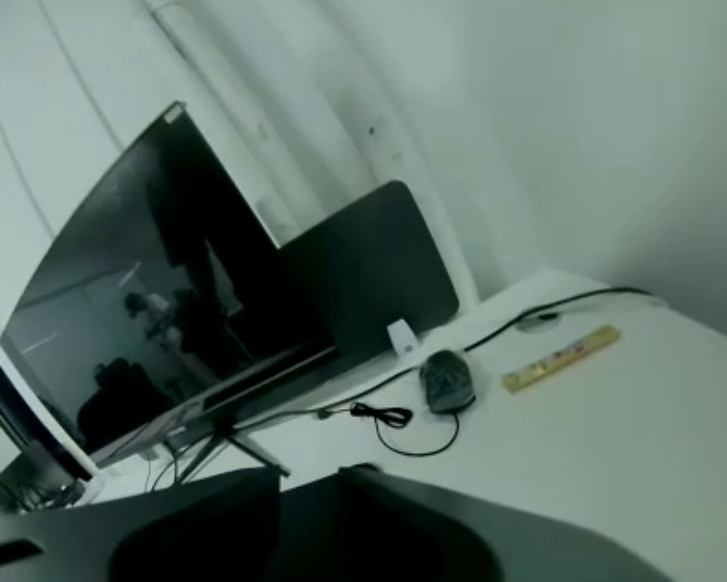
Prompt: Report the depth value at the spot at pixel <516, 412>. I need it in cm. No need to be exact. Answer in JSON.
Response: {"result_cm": 27}

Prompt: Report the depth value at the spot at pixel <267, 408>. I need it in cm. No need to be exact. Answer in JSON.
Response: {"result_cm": 48}

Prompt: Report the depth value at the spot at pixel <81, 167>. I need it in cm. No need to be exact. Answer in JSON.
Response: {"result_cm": 43}

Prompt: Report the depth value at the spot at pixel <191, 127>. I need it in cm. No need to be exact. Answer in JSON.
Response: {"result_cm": 26}

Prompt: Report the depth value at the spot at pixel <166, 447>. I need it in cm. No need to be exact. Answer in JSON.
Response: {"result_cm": 47}

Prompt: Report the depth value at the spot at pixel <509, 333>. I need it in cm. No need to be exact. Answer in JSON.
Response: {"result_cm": 39}

